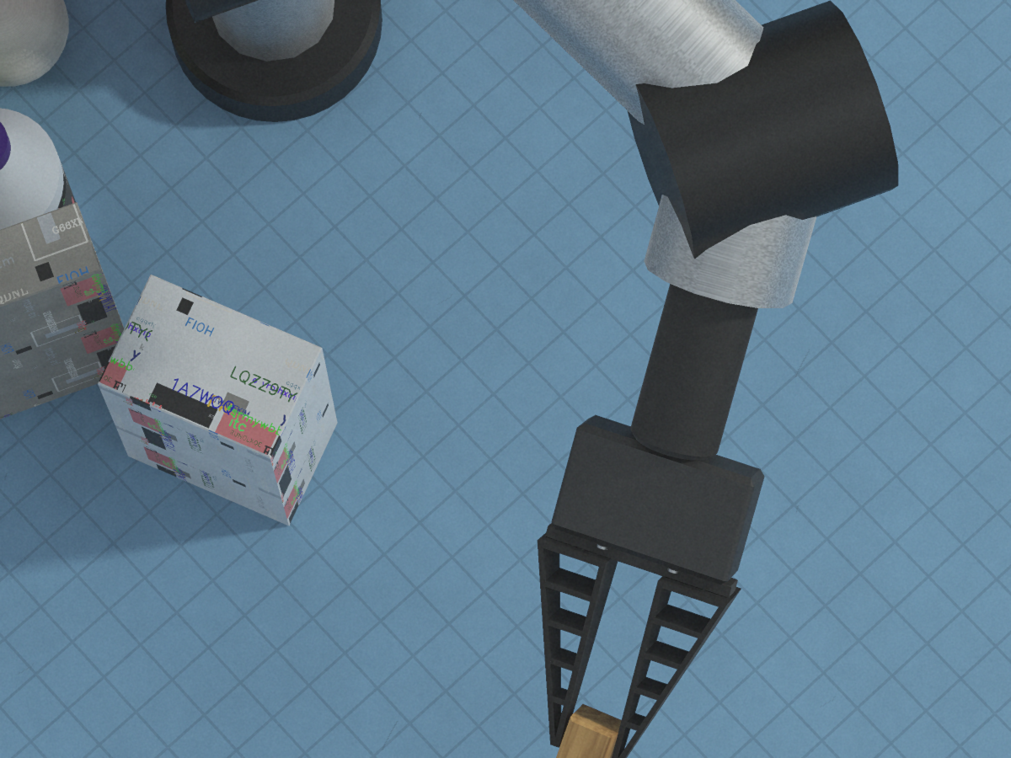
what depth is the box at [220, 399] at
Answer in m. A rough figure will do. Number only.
2.0
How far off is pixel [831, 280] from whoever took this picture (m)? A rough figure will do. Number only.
2.2
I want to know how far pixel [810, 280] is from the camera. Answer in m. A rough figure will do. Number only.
2.2
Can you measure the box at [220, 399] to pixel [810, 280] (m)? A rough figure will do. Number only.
0.4
